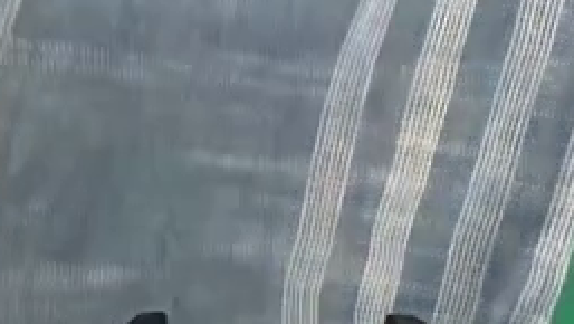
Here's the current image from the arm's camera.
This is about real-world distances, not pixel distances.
Operator: Please compute the straight-line distance between point column 447, row 148 and point column 546, row 208.
Robot: It's about 0.028 metres.
Operator: how far away is point column 16, row 251 from the camera in this shot
Robot: Roughly 0.140 metres from the viewpoint.
Operator: farther from camera: point column 546, row 208 than point column 16, row 269?
Robot: Yes.
Operator: how far away is point column 447, row 148 from the camera in this shot
Robot: About 0.167 metres from the camera.
